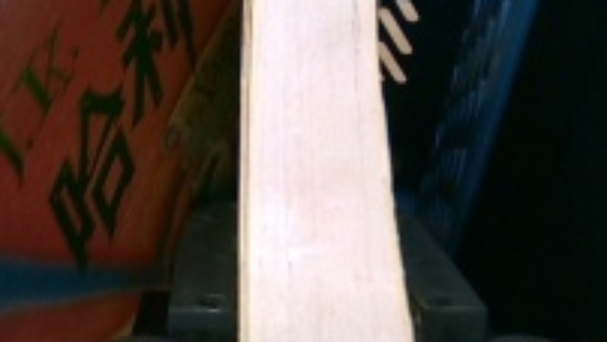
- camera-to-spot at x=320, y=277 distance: 7.6 cm
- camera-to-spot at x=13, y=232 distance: 7.4 cm
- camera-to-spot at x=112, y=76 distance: 9.1 cm
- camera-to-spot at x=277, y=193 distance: 8.2 cm
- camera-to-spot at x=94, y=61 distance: 8.6 cm
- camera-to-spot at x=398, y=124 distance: 31.5 cm
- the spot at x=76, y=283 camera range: 8.5 cm
